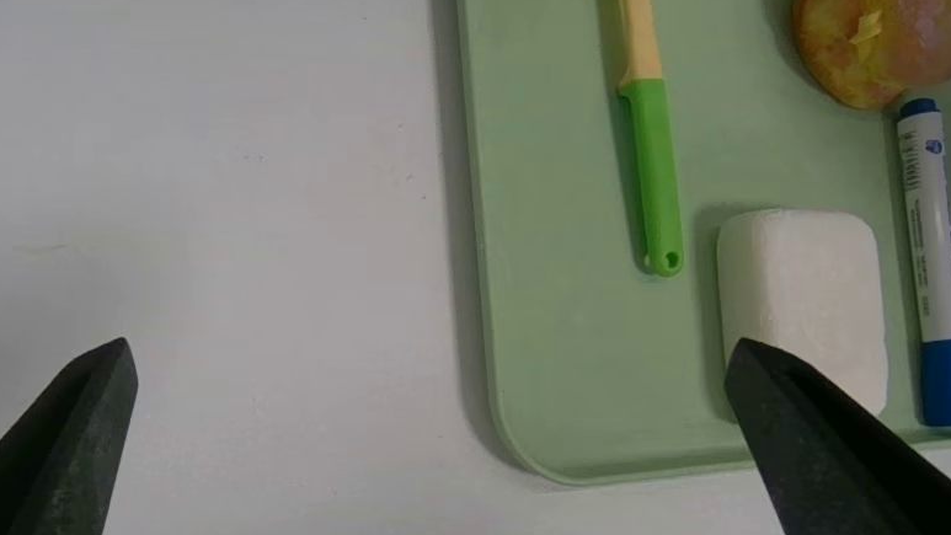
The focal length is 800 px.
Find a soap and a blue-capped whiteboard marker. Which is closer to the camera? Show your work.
Soap: pixel (795, 255), depth ≈ 30.6 cm
Blue-capped whiteboard marker: pixel (922, 132), depth ≈ 34.4 cm
Depths: 30.6 < 34.4
Closer: soap
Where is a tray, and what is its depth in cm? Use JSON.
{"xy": [604, 335], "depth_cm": 31.1}
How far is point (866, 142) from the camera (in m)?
0.353
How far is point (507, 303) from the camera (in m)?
0.300
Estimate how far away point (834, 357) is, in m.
0.307
